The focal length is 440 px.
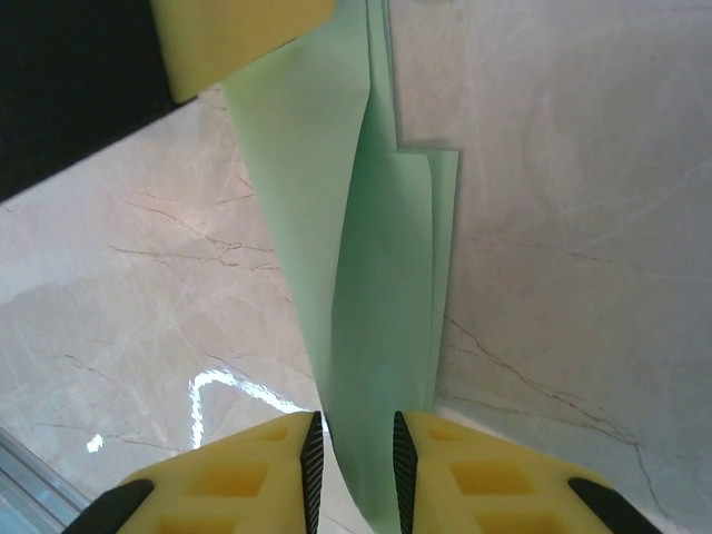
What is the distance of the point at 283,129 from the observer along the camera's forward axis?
3.92 inches

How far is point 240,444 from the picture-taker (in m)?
0.074

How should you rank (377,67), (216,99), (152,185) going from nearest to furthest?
(377,67) < (216,99) < (152,185)

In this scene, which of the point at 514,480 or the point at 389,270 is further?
the point at 389,270

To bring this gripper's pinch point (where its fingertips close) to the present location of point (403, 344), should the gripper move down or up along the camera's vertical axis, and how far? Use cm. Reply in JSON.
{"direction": "up", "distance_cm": 1.8}

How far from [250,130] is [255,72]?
1.3 centimetres

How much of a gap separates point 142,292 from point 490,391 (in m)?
0.117

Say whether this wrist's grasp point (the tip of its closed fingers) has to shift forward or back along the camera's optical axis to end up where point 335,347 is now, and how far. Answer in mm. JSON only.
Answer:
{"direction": "forward", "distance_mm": 18}

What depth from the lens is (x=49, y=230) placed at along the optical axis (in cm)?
17.0

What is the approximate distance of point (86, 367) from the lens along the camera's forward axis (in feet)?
0.619

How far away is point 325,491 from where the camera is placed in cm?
13.3

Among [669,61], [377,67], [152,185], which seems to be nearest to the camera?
[669,61]

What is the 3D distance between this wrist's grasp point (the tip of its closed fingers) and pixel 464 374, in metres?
0.027

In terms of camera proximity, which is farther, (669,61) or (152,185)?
(152,185)

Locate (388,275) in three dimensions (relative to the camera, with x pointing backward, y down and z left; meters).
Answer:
(-0.097, 0.001, -0.008)

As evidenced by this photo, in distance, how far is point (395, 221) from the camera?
0.303 ft

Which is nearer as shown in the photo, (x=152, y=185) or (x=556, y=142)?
(x=556, y=142)

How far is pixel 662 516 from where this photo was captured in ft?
0.278

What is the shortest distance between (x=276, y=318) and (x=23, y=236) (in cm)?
13.4

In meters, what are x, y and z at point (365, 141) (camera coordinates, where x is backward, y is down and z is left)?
(-0.091, -0.026, -0.003)

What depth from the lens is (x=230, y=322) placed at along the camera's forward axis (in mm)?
132

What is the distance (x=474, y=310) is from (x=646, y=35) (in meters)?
0.054

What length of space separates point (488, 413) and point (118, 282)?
13.1 cm

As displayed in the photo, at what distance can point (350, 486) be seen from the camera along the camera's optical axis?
0.122 meters

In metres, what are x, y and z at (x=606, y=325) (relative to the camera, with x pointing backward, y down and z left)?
(-0.079, 0.010, -0.047)

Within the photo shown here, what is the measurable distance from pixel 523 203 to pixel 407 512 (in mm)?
59

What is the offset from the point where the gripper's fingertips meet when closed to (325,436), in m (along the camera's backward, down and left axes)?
(-0.032, 0.013, 0.009)
